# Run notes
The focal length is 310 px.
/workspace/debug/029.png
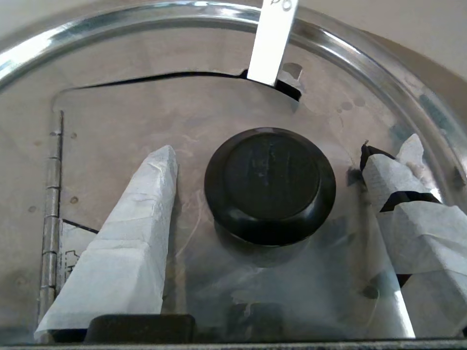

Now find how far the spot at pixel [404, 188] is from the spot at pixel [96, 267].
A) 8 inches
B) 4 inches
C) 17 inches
B) 4 inches
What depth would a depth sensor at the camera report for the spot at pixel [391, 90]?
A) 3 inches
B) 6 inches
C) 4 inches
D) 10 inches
B) 6 inches
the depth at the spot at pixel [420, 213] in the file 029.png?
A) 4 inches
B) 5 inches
A) 4 inches
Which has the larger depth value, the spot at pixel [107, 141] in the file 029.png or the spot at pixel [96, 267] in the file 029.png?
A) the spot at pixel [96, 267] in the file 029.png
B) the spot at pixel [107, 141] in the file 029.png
B) the spot at pixel [107, 141] in the file 029.png
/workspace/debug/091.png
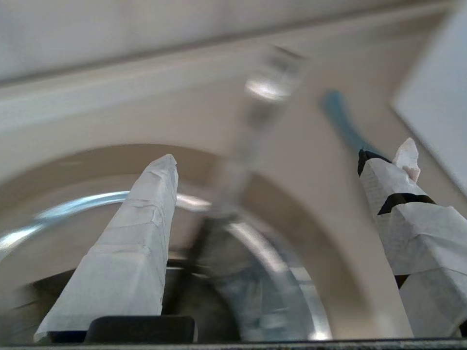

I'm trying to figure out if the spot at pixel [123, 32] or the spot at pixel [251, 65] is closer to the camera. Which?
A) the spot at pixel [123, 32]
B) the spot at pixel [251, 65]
A) the spot at pixel [123, 32]
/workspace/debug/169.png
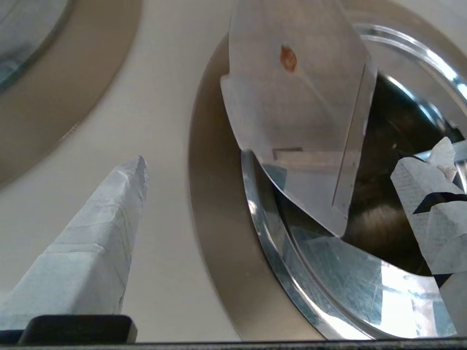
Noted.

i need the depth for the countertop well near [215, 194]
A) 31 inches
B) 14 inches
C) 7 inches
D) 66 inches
C) 7 inches
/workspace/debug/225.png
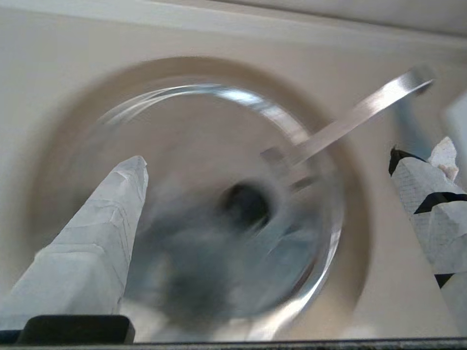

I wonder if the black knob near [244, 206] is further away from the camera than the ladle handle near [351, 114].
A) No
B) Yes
A) No
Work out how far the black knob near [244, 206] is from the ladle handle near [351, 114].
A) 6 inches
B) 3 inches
A) 6 inches
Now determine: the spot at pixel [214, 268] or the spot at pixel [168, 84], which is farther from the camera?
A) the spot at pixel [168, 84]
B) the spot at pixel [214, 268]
A) the spot at pixel [168, 84]
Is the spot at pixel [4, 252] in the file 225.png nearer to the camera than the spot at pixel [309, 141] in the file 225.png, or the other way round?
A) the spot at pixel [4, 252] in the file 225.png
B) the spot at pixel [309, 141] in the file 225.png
A) the spot at pixel [4, 252] in the file 225.png
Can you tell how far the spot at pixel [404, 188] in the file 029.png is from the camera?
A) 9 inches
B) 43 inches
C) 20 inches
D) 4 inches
D) 4 inches
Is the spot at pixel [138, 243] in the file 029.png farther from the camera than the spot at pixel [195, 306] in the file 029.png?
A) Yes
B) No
B) No
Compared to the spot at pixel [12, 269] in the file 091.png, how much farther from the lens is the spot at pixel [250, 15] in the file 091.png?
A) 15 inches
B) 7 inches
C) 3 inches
C) 3 inches
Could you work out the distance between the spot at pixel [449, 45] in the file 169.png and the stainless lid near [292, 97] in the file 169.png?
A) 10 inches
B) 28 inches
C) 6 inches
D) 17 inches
C) 6 inches
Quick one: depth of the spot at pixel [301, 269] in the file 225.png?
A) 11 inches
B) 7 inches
A) 11 inches
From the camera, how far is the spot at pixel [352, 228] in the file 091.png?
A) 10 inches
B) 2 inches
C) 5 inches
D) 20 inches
A) 10 inches
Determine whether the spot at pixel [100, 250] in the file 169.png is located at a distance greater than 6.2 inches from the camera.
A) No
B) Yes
A) No
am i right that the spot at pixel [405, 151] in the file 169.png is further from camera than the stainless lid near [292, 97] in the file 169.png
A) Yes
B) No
A) Yes
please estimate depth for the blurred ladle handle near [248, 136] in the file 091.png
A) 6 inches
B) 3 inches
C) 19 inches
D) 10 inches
D) 10 inches
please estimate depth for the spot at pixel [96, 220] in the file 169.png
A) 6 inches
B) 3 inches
B) 3 inches
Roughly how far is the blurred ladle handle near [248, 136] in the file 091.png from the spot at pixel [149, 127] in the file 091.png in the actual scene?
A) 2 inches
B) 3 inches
B) 3 inches
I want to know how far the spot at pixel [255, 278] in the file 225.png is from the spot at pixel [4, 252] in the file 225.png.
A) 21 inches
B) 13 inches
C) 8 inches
C) 8 inches
